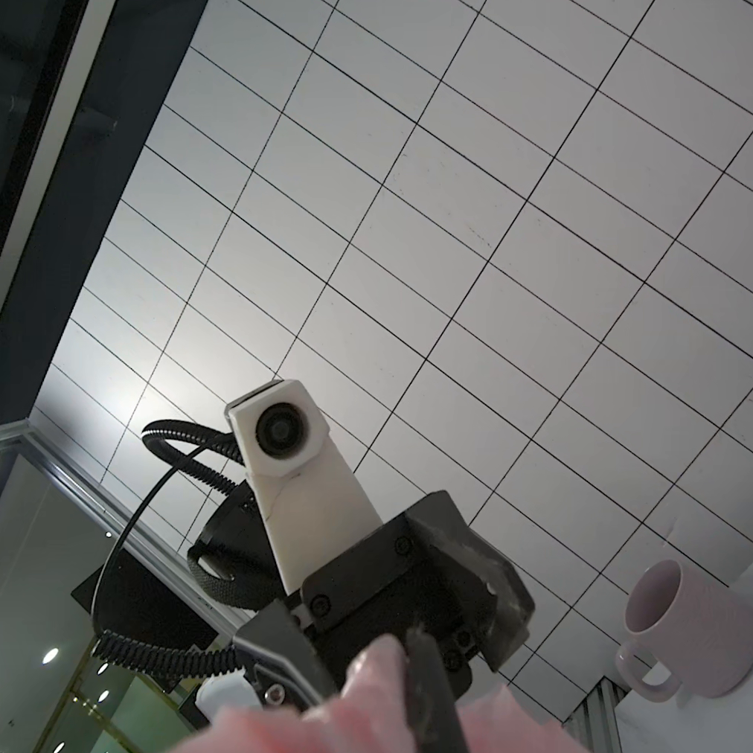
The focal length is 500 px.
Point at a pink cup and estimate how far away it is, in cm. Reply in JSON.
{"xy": [687, 617], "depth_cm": 49.0}
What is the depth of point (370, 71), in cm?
63.9
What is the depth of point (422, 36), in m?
0.622
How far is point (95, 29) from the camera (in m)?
1.424
